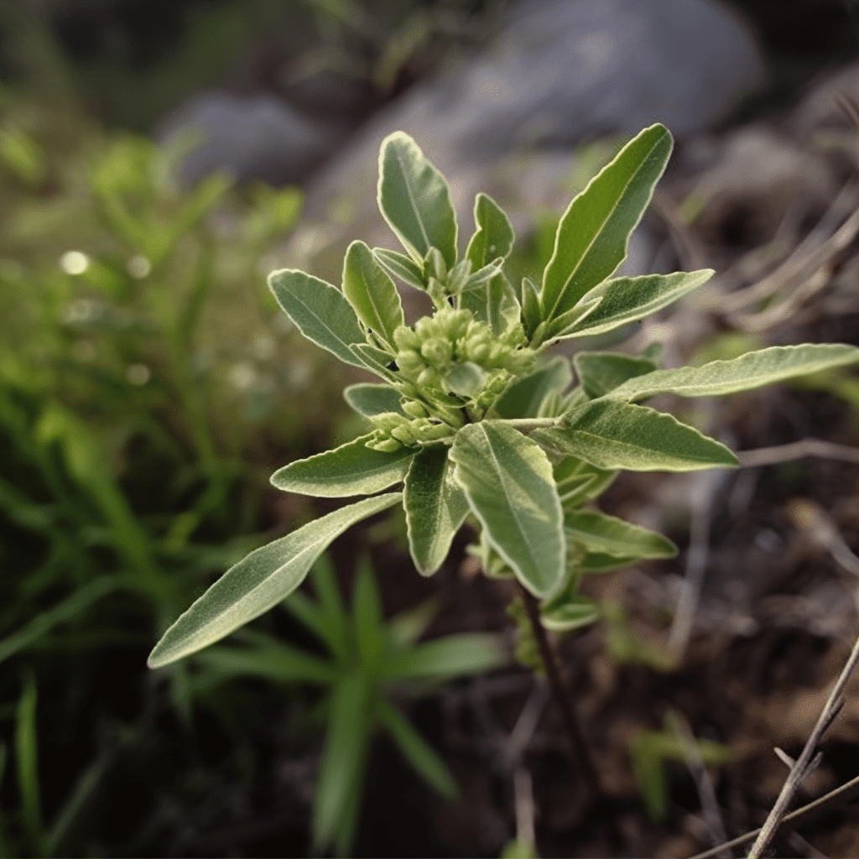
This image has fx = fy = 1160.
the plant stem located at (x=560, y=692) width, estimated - 0.3 cm
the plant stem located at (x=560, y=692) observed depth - 26.8 cm
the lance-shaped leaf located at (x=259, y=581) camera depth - 20.9 cm
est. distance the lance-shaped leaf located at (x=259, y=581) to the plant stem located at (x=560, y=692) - 9.1 cm
